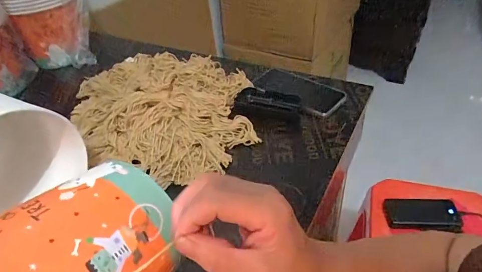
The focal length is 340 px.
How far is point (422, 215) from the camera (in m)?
0.780
